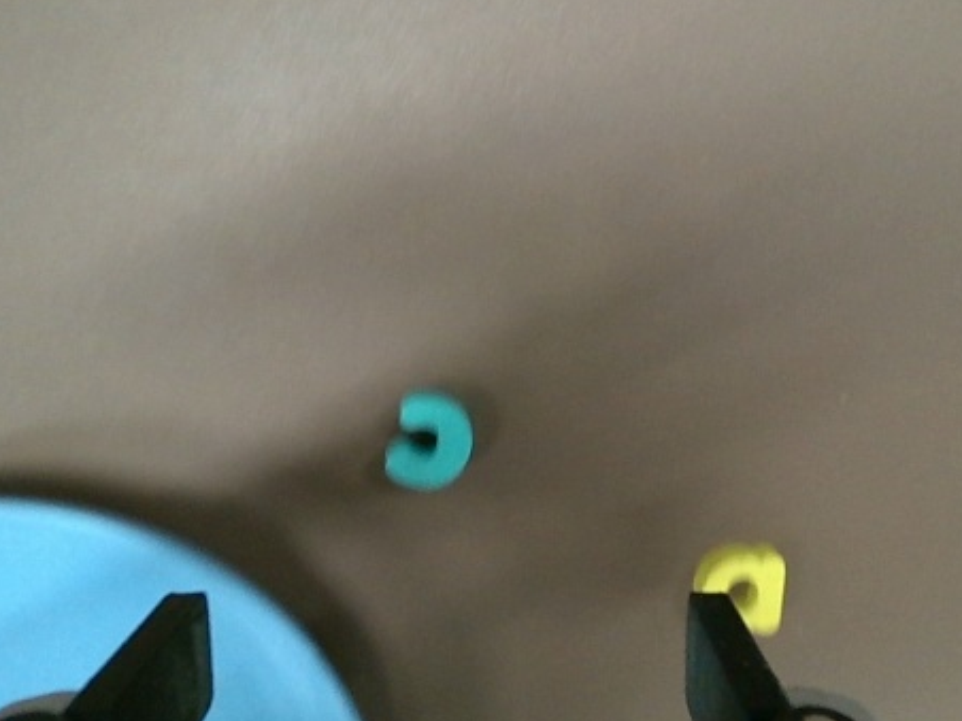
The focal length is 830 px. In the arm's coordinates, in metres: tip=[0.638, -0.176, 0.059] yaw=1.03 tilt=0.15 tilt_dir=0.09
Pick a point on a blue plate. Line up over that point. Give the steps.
Blue plate: at (5, 632)
Spot straight below the gripper: (443, 483)
Gap right in the picture ≈ -0.121 m
Gap up in the picture ≈ -0.036 m
Picture right, in the arm's axes = (cos(yaw), sin(yaw)) = (cos(1.03), sin(1.03)) = (0.515, 0.857)
Picture up, in the arm's axes = (-sin(yaw), cos(yaw)) = (-0.857, 0.515)
Move = gap right × picture right + gap up × picture up = -0.121 × (0.515, 0.857) + (-0.036) × (-0.857, 0.515) = (-0.031, -0.122) m
Goal = tip + move = (0.638, -0.176) + (-0.031, -0.122) = (0.607, -0.298) m
Length of the move = √((-0.031)² + (-0.122)²) = 0.126 m
Lined up to begin with (within 0.02 m)? 0.126 ≥ 0.02, so no
